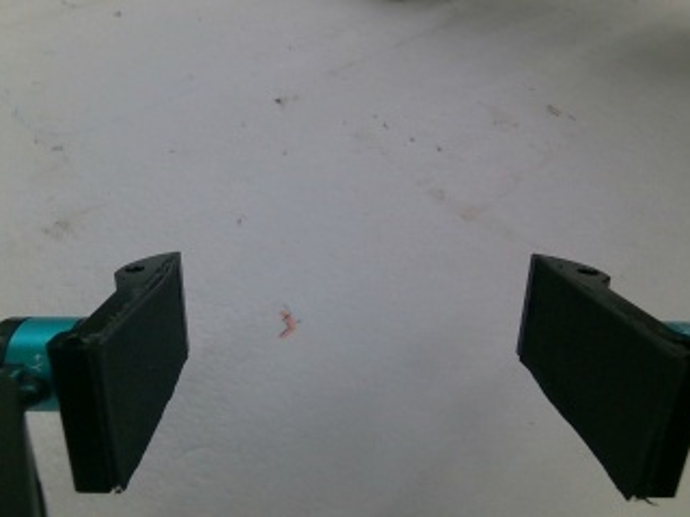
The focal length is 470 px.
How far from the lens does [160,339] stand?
8.6 cm

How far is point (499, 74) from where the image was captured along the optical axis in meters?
0.280

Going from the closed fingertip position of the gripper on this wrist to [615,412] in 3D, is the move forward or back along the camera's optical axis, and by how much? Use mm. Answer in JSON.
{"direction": "back", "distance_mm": 36}

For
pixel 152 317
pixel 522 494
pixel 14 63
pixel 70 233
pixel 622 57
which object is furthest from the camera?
pixel 622 57

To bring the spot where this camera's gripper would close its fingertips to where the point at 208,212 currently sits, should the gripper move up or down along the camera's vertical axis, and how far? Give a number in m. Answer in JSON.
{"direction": "up", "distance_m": 0.028}

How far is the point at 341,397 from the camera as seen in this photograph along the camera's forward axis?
153 millimetres

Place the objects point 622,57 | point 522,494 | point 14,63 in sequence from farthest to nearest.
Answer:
point 622,57, point 14,63, point 522,494

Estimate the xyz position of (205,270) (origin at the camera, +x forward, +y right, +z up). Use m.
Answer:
(0.180, -0.055, -0.005)

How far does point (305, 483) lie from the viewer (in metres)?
0.136

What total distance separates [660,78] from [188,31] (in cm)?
28.8

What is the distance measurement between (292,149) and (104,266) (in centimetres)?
10.2

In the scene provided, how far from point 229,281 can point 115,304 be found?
0.335 ft

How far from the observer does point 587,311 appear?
8.5 cm

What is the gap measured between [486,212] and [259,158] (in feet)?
0.350

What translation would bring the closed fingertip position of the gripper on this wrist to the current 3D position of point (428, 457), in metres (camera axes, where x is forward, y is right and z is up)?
(0.029, 0.024, -0.053)

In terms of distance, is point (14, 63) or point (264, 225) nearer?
point (264, 225)

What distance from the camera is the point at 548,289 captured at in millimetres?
96

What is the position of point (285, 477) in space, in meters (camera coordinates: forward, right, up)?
(0.136, -0.018, -0.064)

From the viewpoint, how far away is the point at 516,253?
19.5 cm

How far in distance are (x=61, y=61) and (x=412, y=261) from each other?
24.5 cm

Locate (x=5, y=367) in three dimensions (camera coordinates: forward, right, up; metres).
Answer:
(0.071, -0.055, -0.018)

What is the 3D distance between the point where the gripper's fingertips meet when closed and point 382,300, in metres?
0.065

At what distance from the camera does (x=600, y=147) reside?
0.241 m

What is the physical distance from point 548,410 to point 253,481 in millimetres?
96

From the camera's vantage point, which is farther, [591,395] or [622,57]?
[622,57]

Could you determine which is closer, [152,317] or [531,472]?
[152,317]

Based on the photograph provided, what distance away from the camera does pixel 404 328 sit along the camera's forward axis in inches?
6.69
